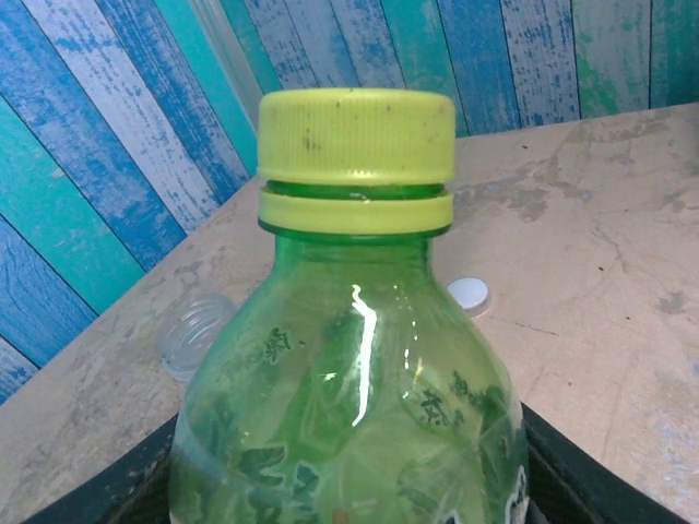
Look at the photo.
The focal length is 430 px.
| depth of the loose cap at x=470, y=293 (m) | 0.352 |
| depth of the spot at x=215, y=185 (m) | 0.777 |
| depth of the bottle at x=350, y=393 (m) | 0.060 |
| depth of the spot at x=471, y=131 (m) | 0.687 |
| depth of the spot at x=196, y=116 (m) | 0.744 |
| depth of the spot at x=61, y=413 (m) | 0.442 |
